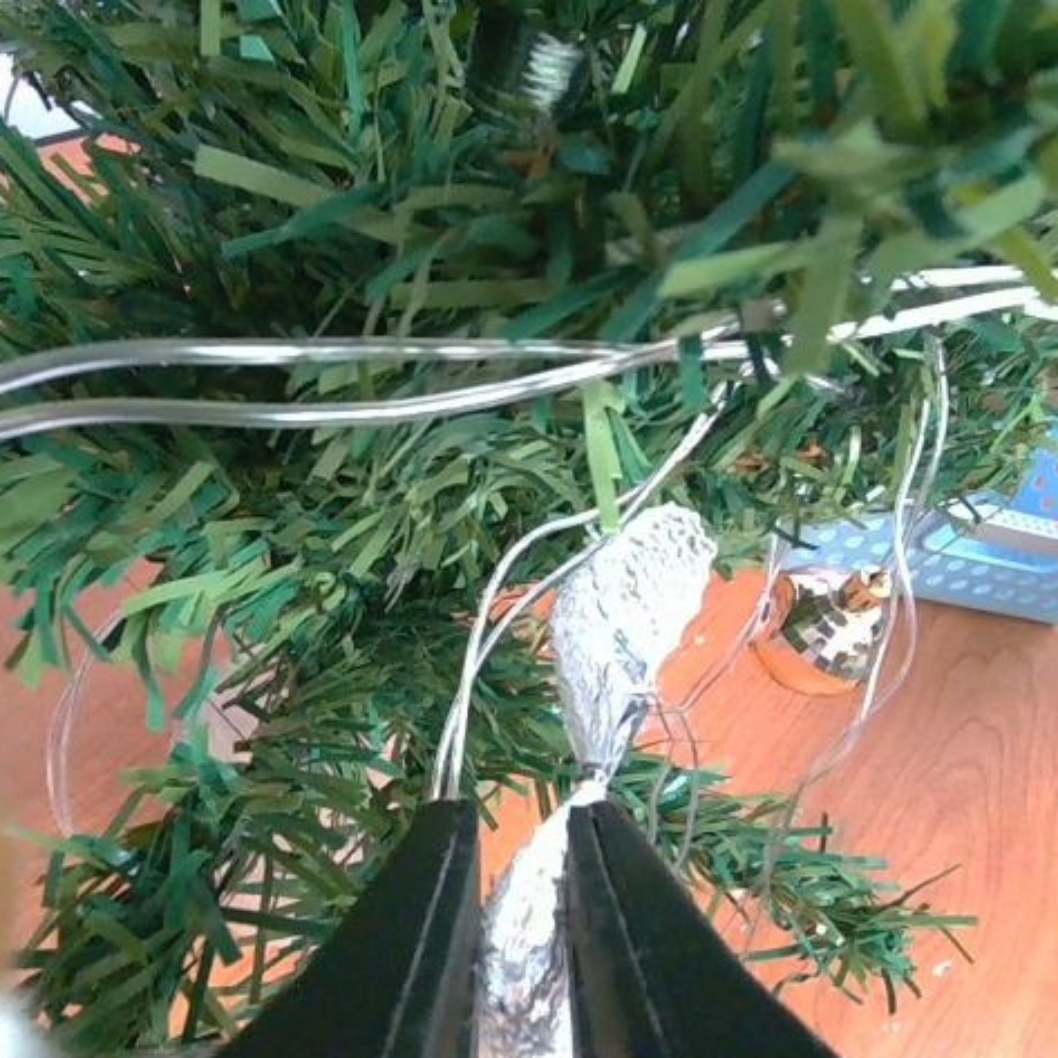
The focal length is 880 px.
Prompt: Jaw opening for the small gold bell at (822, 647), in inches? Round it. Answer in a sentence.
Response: In reality, the small gold bell at (822, 647) is 1 in wide.

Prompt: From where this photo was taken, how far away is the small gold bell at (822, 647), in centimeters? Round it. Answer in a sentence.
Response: The camera is separated from the small gold bell at (822, 647) by 24 cm.

